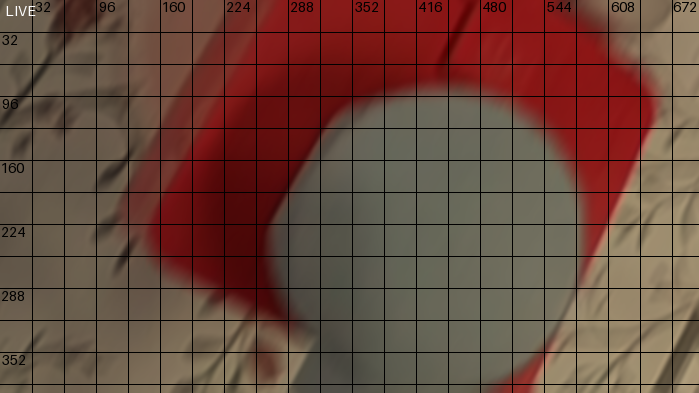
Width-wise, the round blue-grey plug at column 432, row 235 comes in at 0.035 metres.
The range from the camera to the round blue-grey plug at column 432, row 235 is 0.096 metres.
